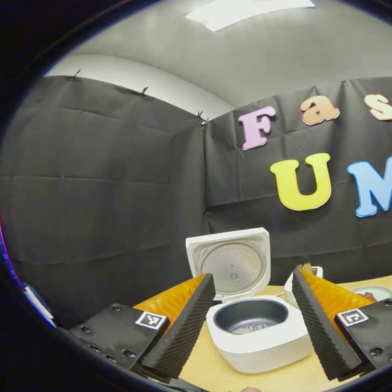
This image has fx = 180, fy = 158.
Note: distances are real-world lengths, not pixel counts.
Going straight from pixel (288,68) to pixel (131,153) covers 277 centimeters.
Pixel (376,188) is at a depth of 48 centimeters.
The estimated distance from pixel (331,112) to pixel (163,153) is 112 centimeters.
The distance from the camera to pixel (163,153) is 115 centimeters.
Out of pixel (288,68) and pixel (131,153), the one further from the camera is pixel (288,68).
